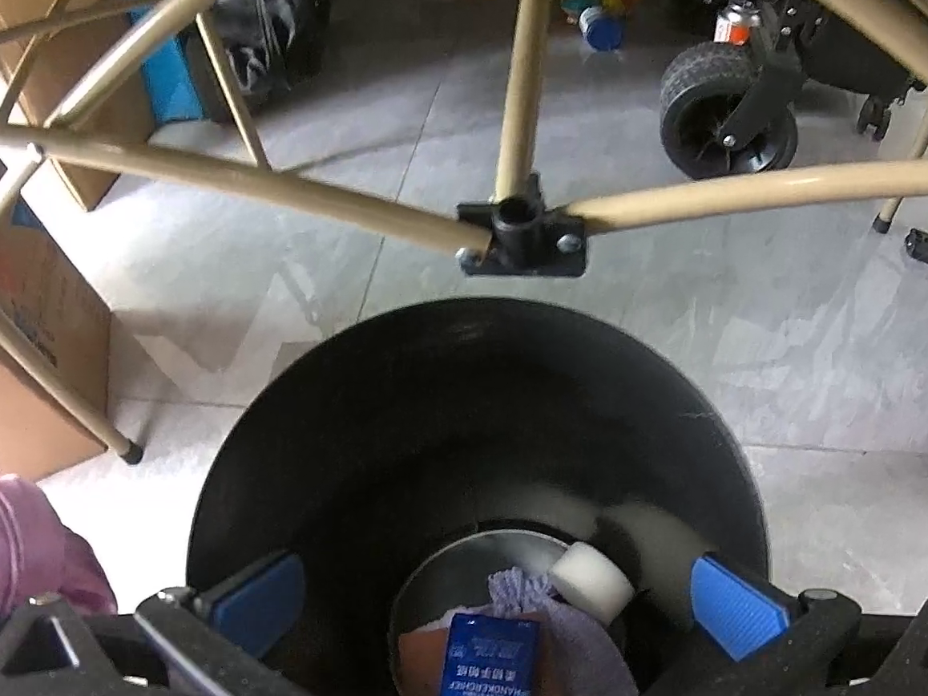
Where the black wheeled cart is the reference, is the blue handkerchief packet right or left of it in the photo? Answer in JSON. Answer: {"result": "left"}
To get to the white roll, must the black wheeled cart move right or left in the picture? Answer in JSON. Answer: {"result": "left"}
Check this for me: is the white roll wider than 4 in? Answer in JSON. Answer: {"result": false}
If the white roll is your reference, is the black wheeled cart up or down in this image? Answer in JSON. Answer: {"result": "up"}
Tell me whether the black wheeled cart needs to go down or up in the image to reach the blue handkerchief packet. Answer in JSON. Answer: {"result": "down"}
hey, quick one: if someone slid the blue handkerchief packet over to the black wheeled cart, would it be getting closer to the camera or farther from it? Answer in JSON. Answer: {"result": "farther"}
